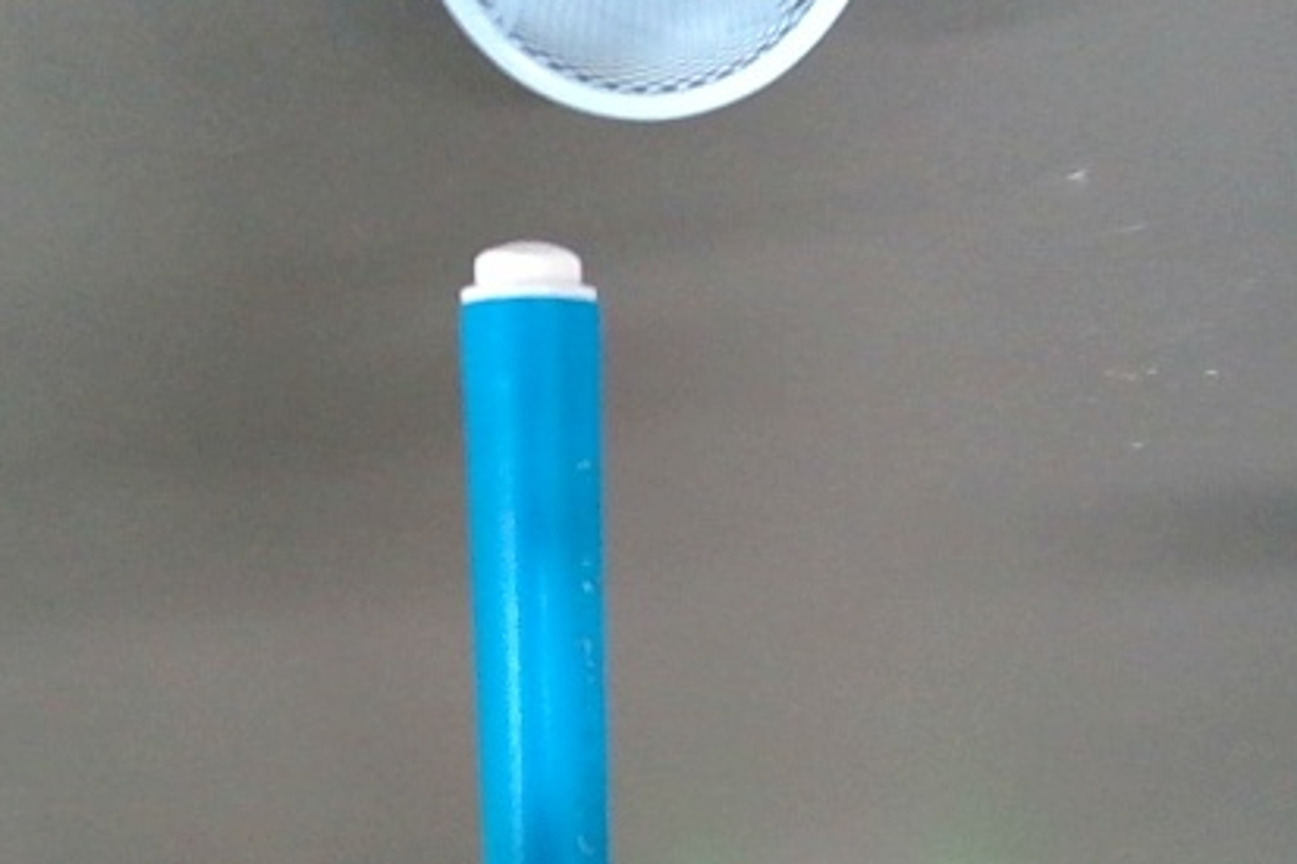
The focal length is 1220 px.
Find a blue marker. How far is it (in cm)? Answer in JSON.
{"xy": [529, 309], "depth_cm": 13.1}
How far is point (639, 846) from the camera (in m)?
0.602
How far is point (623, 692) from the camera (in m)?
0.525
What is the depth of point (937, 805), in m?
0.559
